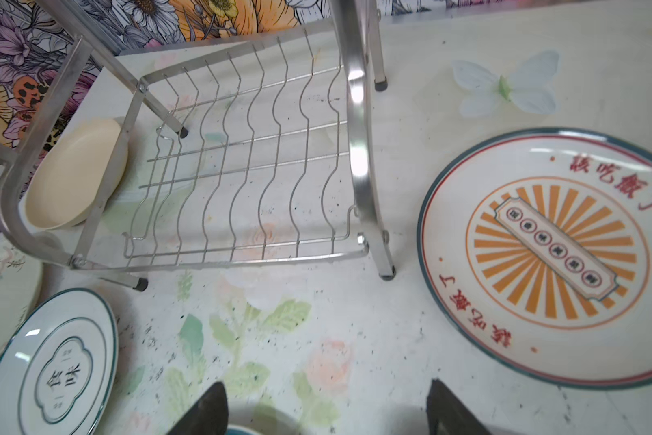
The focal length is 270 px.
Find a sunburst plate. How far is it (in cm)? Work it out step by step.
Pixel: (568, 257)
Endpoints: (566, 384), (575, 130)
Size in pixels = sqrt((575 - 566)**2 + (384 - 130)**2) = 254 px
Actual size ~ 19.4 cm
Depth = focal length * actual size / size in pixels = 270 * 19.4 / 254 = 20.6 cm
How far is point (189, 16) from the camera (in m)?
0.51
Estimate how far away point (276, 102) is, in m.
0.39
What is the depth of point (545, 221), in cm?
23.5
